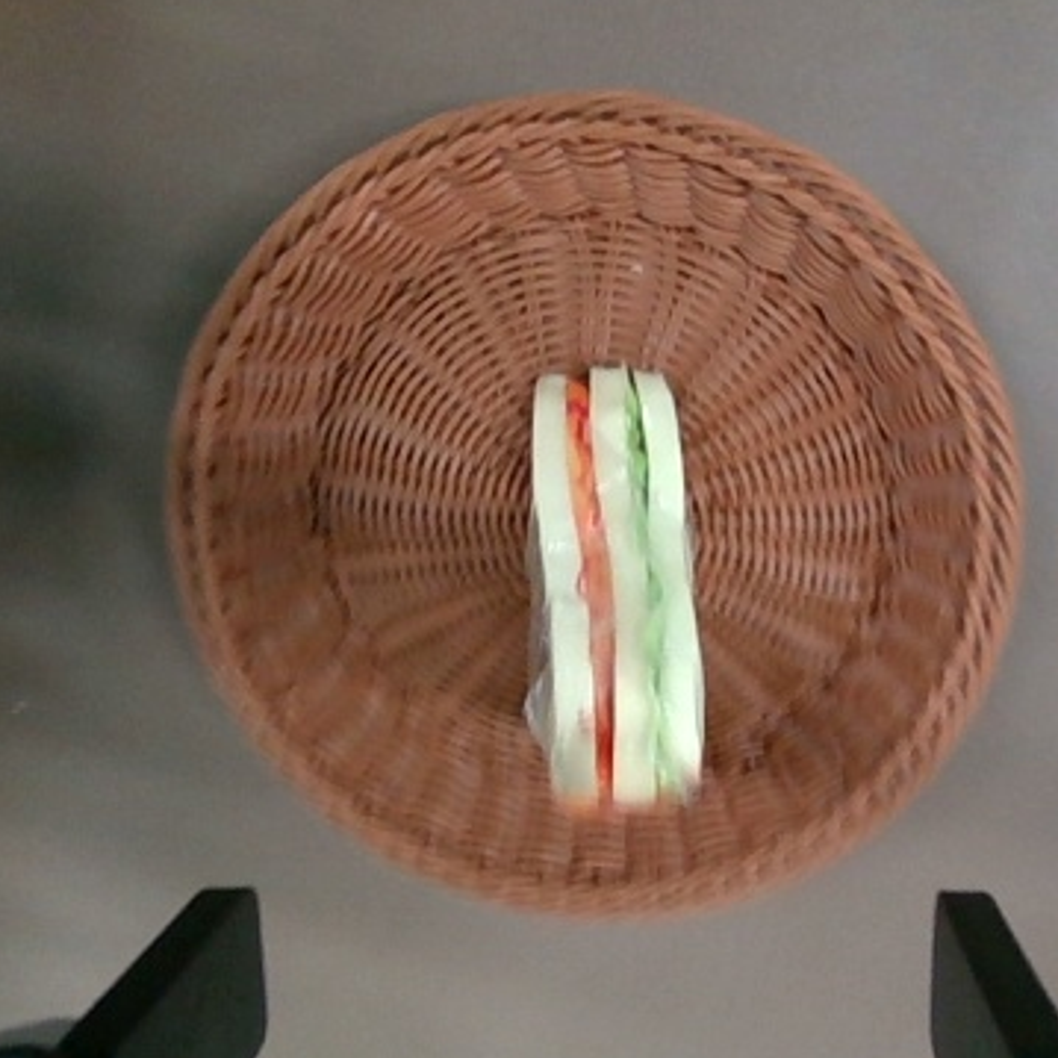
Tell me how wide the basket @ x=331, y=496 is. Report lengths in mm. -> Just about 294 mm.
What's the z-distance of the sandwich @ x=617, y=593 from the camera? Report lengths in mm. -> The depth is 365 mm.
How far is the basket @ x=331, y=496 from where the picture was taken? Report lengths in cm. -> It's 43.9 cm away.
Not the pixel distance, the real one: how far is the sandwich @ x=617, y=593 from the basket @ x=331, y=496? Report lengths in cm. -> Roughly 14.1 cm in a straight line.
